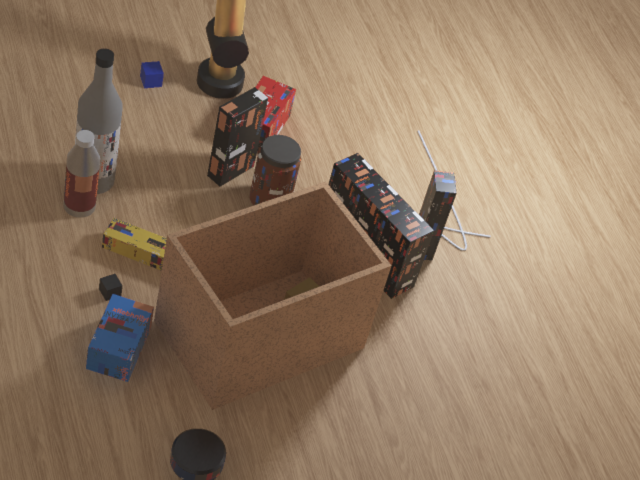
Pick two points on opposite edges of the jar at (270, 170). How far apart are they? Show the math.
True size ≈ 7.5 cm
Edges: (255, 167), (296, 175)
Size in pixels = sqrt((296 - 255)^2 + (175 - 167)^2) = 42 px
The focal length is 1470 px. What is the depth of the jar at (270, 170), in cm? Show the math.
Depth = focal length * true size / size in pixels = 1470 * 7.5 / 42 = 262.5 cm
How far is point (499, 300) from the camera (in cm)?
263.9
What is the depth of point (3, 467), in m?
2.233
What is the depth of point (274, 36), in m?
3.008
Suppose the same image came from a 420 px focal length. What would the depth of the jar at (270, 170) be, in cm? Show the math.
Depth = focal length * true size / size in pixels = 420 * 7.5 / 42 = 75.0 cm
